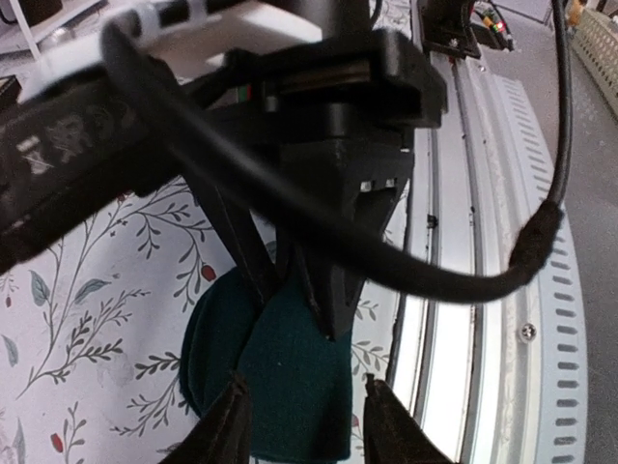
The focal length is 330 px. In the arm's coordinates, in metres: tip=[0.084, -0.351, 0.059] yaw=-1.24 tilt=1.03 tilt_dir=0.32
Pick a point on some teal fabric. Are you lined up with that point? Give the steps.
Teal fabric: at (296, 372)
Spot straight below the gripper: (306, 397)
Offset right in the picture ≈ -0.003 m
Offset up in the picture ≈ 0.009 m
Picture right, in the arm's axes = (cos(yaw), sin(yaw)) = (cos(-1.24), sin(-1.24)) = (0.325, -0.946)
Picture up, in the arm's axes = (-sin(yaw), cos(yaw)) = (0.946, 0.325)
Move = offset right * picture right + offset up * picture up = -0.003 * (0.325, -0.946) + 0.009 * (0.946, 0.325) = (0.008, 0.006) m
New position = tip + move = (0.084, -0.351) + (0.008, 0.006) = (0.092, -0.345) m
Distance to move = sqrt(0.008^2 + 0.006^2) = 0.010 m
Lined up (within 0.02 m)? 0.010 < 0.02, so yes
